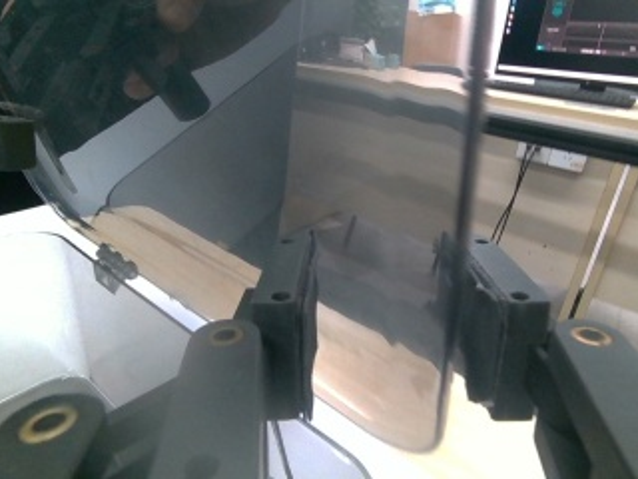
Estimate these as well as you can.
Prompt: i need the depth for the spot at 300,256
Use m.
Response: 0.096 meters.

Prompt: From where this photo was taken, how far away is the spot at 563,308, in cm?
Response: 123.5 centimeters.

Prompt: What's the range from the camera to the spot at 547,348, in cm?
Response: 7.3 centimeters.

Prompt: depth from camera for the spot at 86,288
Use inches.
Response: 9.1 inches.

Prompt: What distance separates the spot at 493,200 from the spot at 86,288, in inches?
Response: 47.1 inches.

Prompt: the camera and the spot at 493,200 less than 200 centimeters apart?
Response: Yes.

